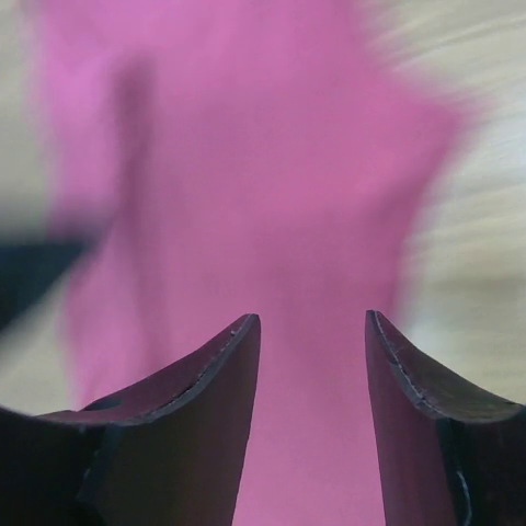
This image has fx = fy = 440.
Q1. Measure the sideways offset of the cloth located at (x=260, y=161) from the jaws.
A. right 0.032 metres B. left 0.032 metres
A1. B

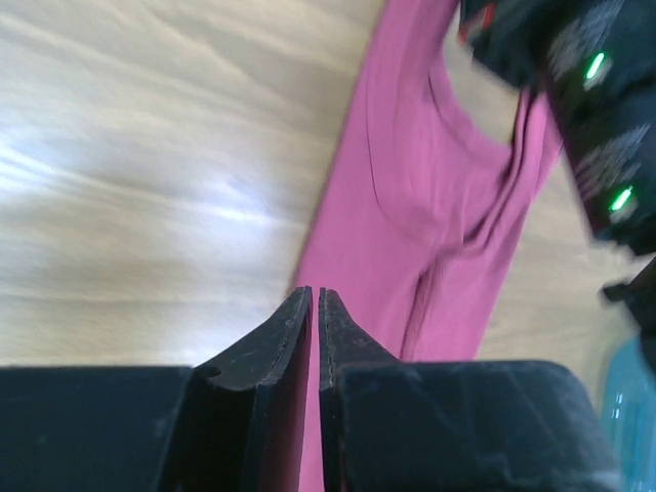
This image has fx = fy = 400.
Q2. Measure the sideways offset of the pink sock located at (x=426, y=202) from the jaws.
A. right 0.079 metres B. left 0.079 metres
A2. A

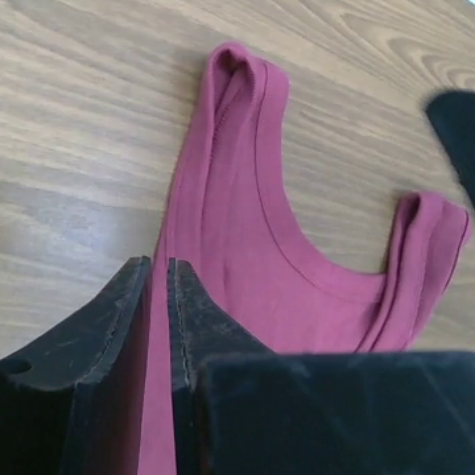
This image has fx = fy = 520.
Q3. Measure the sideways offset of the red rib cloth located at (x=230, y=223) from the jaws.
A. right 0.036 metres B. left 0.036 metres
A3. A

